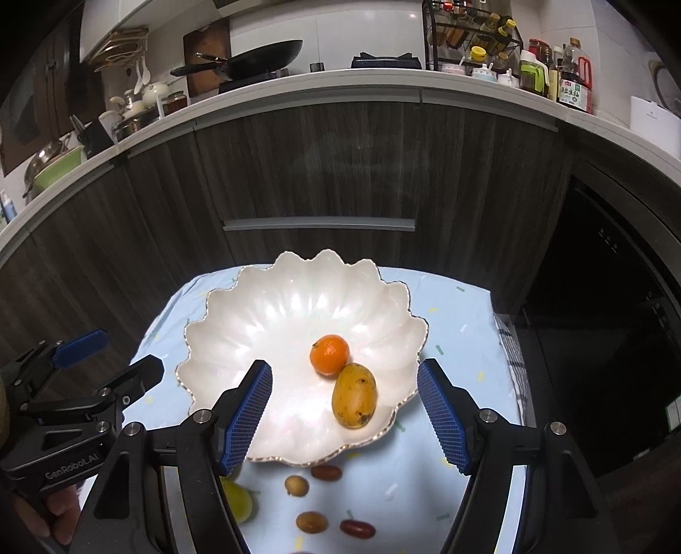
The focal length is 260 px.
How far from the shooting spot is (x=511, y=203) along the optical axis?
1.807ft

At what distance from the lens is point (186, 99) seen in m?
0.811

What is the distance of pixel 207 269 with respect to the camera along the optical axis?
905 millimetres

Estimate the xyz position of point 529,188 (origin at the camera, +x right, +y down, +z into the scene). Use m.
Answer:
(0.467, -0.266, 0.507)

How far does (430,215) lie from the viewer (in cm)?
63.1

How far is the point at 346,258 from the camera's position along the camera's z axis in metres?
0.773

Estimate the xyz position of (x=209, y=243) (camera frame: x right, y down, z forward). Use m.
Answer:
(-0.465, -0.173, 0.812)

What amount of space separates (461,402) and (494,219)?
66.6 centimetres

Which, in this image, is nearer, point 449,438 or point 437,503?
point 449,438

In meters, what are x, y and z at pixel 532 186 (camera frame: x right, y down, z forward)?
(0.475, -0.272, 0.500)

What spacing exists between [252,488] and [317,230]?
0.635 metres

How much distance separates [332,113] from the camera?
49.0 centimetres

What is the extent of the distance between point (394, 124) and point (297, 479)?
639 mm

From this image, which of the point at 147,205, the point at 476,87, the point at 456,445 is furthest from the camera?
the point at 147,205

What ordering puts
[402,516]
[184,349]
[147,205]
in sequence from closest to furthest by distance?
[402,516], [184,349], [147,205]

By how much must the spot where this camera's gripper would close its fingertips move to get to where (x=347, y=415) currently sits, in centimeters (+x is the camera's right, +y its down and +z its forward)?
(0.1, 7.7, 10.1)

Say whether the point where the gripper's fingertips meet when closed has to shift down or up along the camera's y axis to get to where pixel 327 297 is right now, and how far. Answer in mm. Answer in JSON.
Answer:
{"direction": "up", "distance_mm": 32}

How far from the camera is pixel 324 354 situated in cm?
28.0

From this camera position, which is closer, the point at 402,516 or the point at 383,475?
the point at 402,516

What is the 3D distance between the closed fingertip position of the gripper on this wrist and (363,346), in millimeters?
201

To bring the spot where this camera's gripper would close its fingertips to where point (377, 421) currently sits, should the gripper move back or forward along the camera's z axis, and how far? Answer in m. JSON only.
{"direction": "forward", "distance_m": 0.092}

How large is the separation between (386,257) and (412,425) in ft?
1.826

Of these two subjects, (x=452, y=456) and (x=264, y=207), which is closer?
(x=452, y=456)

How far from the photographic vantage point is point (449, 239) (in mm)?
669

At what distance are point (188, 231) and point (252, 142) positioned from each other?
419mm

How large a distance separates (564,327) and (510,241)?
0.320m

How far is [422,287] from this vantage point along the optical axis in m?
0.395
